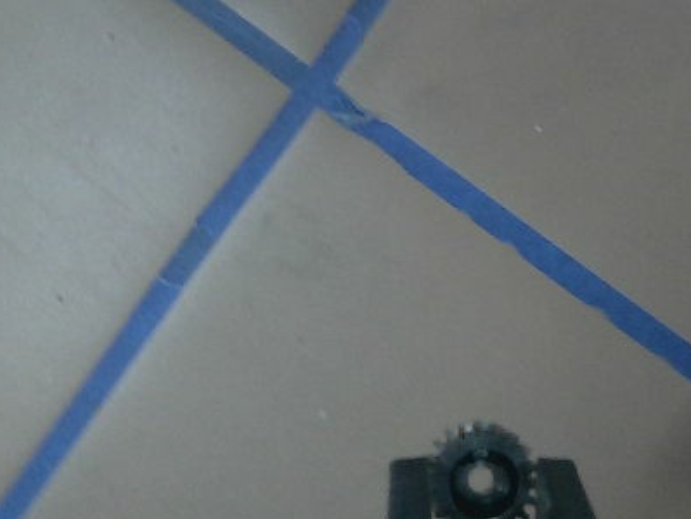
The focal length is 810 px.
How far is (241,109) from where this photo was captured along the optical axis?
0.285 m

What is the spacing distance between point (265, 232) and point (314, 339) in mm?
41

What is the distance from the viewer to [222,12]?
28.6cm

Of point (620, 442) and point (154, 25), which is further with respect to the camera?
point (154, 25)

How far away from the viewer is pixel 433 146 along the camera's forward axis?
272 mm

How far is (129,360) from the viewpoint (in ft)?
0.967

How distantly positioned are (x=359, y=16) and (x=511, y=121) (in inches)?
2.54

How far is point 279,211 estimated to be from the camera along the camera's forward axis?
11.15 inches

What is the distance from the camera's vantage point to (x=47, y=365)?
301 millimetres

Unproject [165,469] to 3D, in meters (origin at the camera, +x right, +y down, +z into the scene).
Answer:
(-0.062, 0.073, 0.292)

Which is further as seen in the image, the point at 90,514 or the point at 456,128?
the point at 90,514

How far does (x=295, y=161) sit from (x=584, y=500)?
0.568 ft

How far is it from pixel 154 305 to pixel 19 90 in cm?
9.3

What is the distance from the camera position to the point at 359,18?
277 millimetres

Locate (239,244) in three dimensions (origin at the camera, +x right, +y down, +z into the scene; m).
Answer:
(-0.037, -0.005, 0.286)

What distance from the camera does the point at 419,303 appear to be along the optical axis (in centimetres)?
27.4

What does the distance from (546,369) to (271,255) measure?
0.102 meters

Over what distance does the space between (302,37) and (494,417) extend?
0.481 ft

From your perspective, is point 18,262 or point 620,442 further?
point 18,262

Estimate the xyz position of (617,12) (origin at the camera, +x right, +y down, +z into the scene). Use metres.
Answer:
(0.091, -0.083, 0.260)

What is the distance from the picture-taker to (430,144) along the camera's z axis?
27.3 cm
